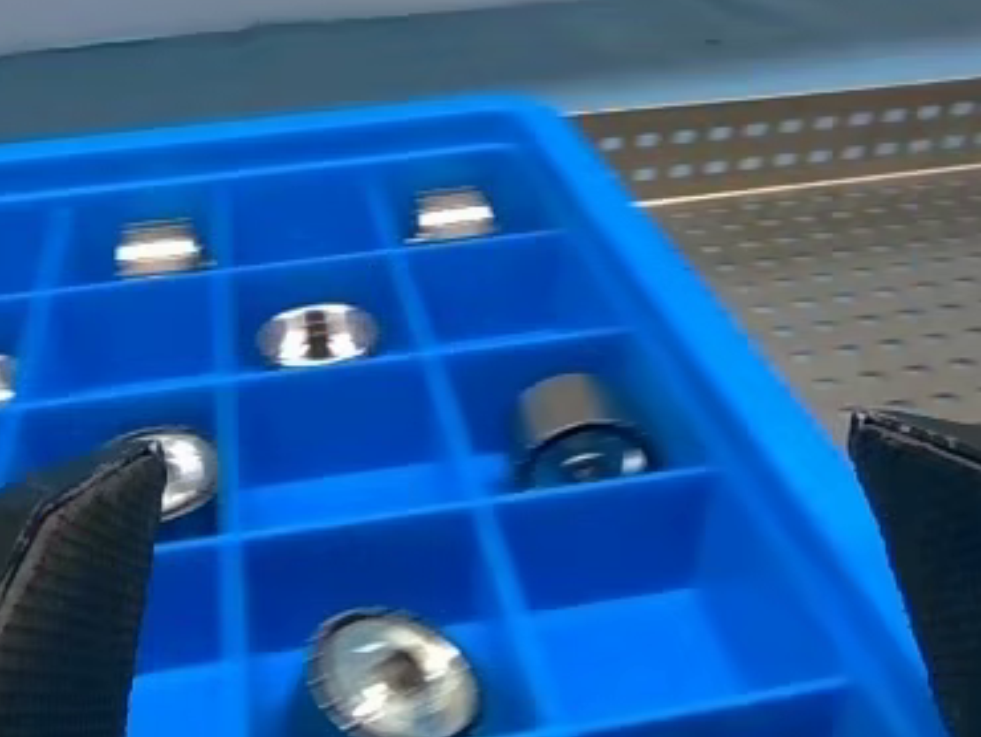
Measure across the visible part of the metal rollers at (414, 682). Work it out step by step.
Physical span ≈ 3.1 cm
Edges: (311, 682), (478, 682)
Span in the image = 478 - 311 = 167 px
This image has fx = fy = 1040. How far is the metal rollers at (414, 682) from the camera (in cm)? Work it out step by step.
Distance = focal length × physical span / span in the image = 1040 × 3.1 / 167 = 19.3 cm
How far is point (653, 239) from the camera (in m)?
0.27
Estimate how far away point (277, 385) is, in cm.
25.8
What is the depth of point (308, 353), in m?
0.28
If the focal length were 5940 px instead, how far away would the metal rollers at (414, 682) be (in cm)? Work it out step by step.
Distance = focal length × physical span / span in the image = 5940 × 3.1 / 167 = 110.3 cm
